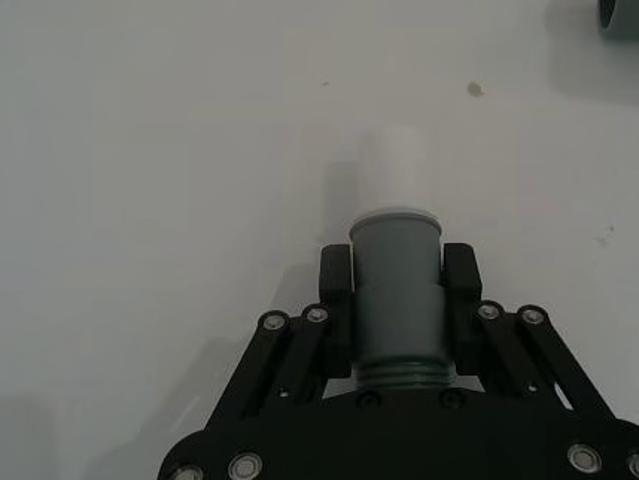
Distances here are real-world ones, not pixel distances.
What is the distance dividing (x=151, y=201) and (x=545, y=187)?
0.419ft

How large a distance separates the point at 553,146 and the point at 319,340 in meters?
0.10

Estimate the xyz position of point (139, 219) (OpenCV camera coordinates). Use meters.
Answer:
(-0.059, -0.007, 0.199)

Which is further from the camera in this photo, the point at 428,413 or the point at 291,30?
the point at 291,30

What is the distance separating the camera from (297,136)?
0.20 m

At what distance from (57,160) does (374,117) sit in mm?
111

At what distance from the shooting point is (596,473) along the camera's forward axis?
95 mm

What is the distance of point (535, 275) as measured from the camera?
0.537 ft

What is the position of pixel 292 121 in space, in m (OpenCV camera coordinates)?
(-0.009, -0.042, 0.205)

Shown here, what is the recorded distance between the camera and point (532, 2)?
0.20 metres

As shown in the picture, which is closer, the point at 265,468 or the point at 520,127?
the point at 265,468

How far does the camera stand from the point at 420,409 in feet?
0.35

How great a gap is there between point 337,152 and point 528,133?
63mm

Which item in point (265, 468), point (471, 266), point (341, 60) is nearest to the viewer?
point (265, 468)

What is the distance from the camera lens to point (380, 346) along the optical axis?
0.466ft

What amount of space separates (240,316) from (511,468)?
4.05 inches

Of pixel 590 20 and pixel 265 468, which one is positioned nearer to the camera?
pixel 265 468

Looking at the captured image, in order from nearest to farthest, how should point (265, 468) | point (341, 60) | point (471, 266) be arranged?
point (265, 468), point (471, 266), point (341, 60)

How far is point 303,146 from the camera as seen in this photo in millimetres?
201

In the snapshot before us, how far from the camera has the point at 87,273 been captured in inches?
7.64

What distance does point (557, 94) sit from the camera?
7.23 inches

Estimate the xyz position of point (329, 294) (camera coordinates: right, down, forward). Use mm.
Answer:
(3, 13, 148)

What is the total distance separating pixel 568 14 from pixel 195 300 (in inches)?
6.30
